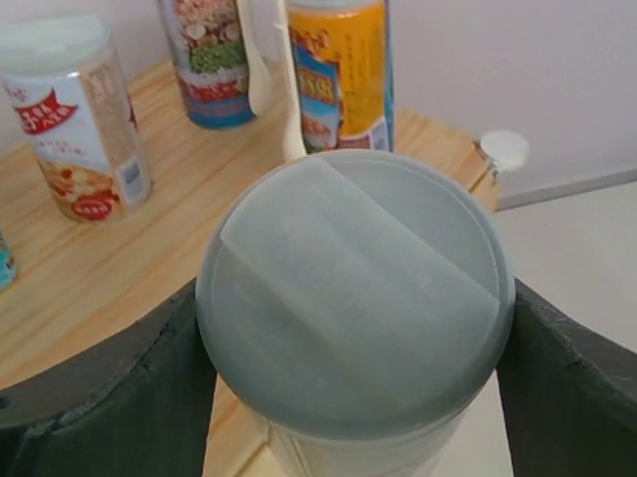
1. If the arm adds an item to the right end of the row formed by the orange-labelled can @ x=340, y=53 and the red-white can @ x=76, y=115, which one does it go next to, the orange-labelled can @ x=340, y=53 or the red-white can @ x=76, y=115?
The orange-labelled can
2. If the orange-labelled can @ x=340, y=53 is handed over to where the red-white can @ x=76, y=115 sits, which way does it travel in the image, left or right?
Left
